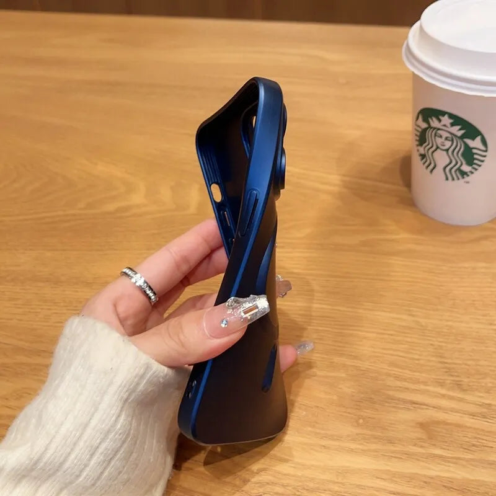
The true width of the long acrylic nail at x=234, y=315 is 12 mm.
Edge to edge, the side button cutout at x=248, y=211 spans 3 mm.
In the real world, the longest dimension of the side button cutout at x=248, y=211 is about 17 mm.
